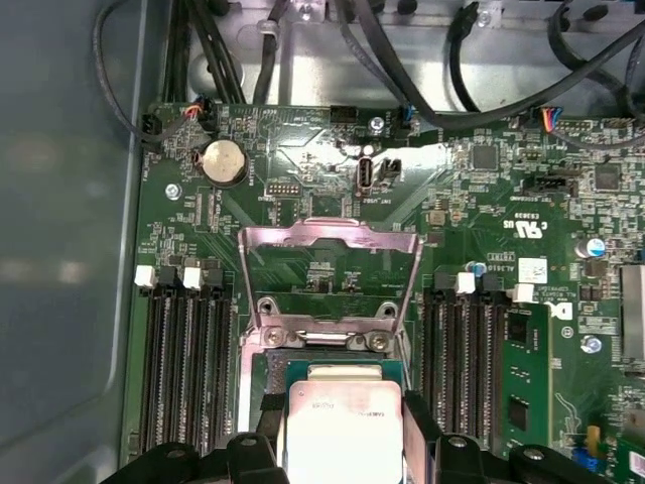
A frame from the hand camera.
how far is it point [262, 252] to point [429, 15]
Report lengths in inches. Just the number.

6.0

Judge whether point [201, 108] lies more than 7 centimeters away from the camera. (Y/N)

Y

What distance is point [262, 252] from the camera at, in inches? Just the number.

7.3

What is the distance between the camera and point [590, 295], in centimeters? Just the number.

18.2

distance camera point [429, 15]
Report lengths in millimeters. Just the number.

208

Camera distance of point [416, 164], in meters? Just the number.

0.189

